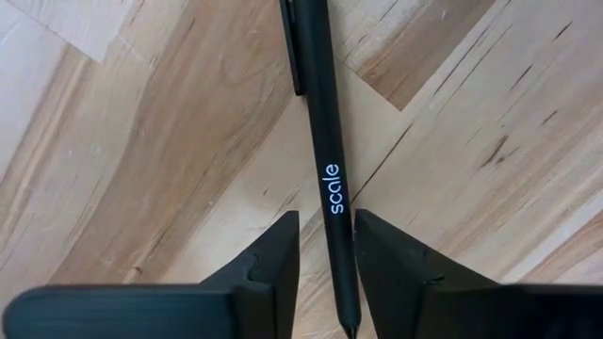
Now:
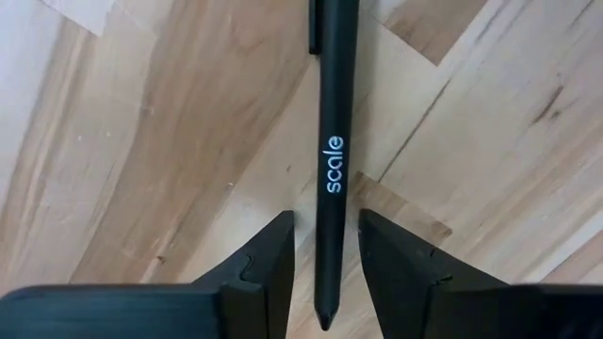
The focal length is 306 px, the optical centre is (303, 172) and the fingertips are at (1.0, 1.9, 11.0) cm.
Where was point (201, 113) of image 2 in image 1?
[188, 137]
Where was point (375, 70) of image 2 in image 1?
[347, 111]
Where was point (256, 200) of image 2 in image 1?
[233, 219]
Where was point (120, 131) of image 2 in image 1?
[110, 148]
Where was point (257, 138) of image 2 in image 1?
[239, 163]
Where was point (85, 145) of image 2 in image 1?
[74, 159]
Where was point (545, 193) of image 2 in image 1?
[492, 227]
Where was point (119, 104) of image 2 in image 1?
[111, 123]
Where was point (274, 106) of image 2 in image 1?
[256, 136]
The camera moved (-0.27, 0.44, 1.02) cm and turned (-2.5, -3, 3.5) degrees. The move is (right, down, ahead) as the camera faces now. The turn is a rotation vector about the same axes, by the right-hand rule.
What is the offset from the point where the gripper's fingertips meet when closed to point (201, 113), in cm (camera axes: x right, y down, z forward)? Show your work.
Same point in image 1: (188, 137)
Lens distortion: small
Without the rotation = (188, 137) rotated by (2.5, 3, -3.5) degrees = (203, 131)
Disparity in y = 131 - 113 = 18 px
Pixels from centre = 131 - 172 = -41 px
Depth = (focal length × move down - pixels from centre × move ahead) / disparity = (306 × 0.44 - (-41) × 1.02) / 18 = (134.64 - (-41.82)) / 18 = 176.46 / 18 = 9.8 cm
Right of the camera = (x - centre x) × depth / focal length = (201 - 303) × 9.8 / 306 = -3.3 cm
Down from the camera = (y - centre y) × depth / focal length = (113 - 172) × 9.8 / 306 = -1.9 cm
From the fingertips = (right, down, depth) - fingertips = (-3.3, -1.9, 9.8) - (1.0, 1.9, 11.0) = (-4.3, -3.8, -1.2) cm
Would the fingertips close on that exact spot? no
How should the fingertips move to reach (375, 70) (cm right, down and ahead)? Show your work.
Same point in image 1: (347, 111)
Lens distortion: small
Without the rotation = (347, 111) rotated by (2.5, 3, -3.5) degrees = (360, 93)
Disparity in y = 93 - 70 = 23 px
Pixels from centre = 93 - 172 = -79 px
Depth = (focal length × move down - pixels from centre × move ahead) / disparity = (306 × 0.44 - (-79) × 1.02) / 23 = (134.64 - (-80.58)) / 23 = 215.22 / 23 = 9.4 cm
Right of the camera = (x - centre x) × depth / focal length = (375 - 303) × 9.4 / 306 = 2.2 cm
Down from the camera = (y - centre y) × depth / focal length = (70 - 172) × 9.4 / 306 = -3.1 cm
From the fingertips = (right, down, depth) - fingertips = (2.2, -3.1, 9.4) - (1.0, 1.9, 11.0) = (1.2, -5.0, -1.6) cm
Would the fingertips close on that exact spot? no
